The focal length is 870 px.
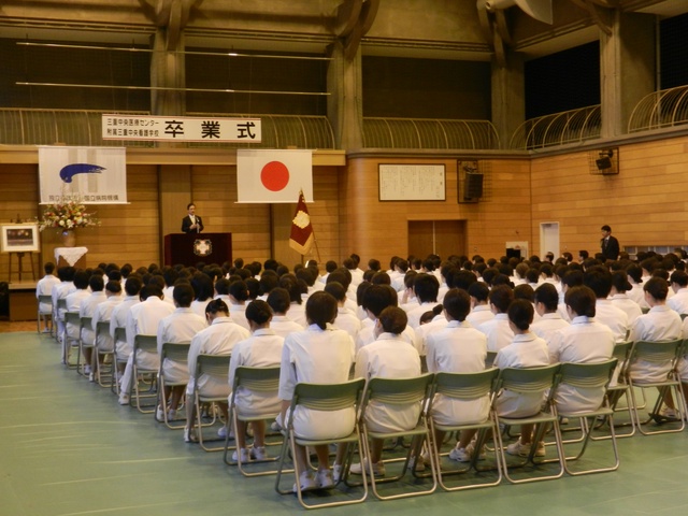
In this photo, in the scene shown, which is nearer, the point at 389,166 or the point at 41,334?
the point at 41,334

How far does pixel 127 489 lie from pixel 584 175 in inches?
754

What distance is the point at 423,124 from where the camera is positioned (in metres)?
27.8

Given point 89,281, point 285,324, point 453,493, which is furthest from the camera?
point 89,281

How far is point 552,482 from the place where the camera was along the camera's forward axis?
23.3 feet

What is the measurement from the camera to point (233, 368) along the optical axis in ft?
24.4

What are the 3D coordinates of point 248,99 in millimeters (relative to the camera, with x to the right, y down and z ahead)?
(-2892, -4821, 26484)

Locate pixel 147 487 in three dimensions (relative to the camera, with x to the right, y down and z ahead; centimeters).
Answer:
(-160, 187, 711)

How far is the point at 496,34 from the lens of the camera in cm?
2711

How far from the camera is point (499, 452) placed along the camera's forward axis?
7.49m

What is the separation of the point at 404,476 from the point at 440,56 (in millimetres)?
22620

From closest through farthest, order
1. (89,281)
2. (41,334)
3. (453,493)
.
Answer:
(453,493)
(89,281)
(41,334)

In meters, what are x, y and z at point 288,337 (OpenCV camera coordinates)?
(-0.43, 0.61, 6.77)

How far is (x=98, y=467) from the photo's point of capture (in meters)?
7.75

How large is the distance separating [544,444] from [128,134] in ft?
53.2

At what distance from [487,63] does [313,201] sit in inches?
325

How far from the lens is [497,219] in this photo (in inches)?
1033

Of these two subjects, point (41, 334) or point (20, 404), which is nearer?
point (20, 404)

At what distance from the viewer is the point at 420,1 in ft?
87.2

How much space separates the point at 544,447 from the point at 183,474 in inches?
128

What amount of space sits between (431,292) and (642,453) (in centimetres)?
253

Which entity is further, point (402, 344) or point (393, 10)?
point (393, 10)

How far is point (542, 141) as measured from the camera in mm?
27438
